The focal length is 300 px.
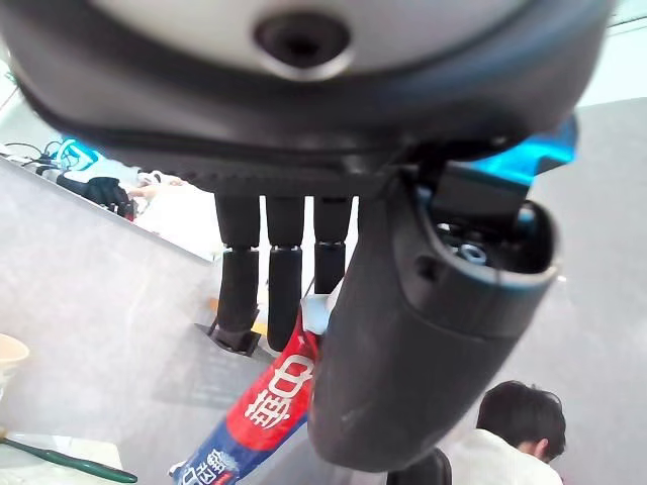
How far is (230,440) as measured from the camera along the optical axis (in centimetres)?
12.7

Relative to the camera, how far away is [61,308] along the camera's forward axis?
0.382m

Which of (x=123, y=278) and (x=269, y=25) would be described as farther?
(x=123, y=278)

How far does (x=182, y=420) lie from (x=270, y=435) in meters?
0.481

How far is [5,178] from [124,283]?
172 millimetres

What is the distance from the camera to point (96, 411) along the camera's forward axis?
0.423m

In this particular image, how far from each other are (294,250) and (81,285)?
0.394m

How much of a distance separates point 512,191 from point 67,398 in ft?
1.791

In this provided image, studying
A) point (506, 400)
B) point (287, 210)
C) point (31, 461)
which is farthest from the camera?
point (506, 400)

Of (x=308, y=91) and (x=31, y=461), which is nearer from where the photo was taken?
(x=308, y=91)

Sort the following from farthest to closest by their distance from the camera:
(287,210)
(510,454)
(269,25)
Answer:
(510,454) → (287,210) → (269,25)

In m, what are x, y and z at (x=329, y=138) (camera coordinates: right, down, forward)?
(0.001, -0.018, 0.049)

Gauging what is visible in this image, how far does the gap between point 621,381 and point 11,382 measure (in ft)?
4.533

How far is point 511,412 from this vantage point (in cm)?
71.1

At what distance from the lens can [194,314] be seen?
0.489 meters

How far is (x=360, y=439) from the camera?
8.2 cm

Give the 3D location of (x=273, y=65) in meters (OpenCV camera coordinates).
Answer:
(-0.007, -0.027, 0.043)

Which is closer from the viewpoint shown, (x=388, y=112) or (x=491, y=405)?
(x=388, y=112)

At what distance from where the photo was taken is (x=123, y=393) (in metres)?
0.441

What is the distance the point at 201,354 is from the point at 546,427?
75.1cm

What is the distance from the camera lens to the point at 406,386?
0.223 feet

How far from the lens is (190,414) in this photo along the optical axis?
511mm

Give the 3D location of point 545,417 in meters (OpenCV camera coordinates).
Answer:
(0.499, 0.373, 0.690)
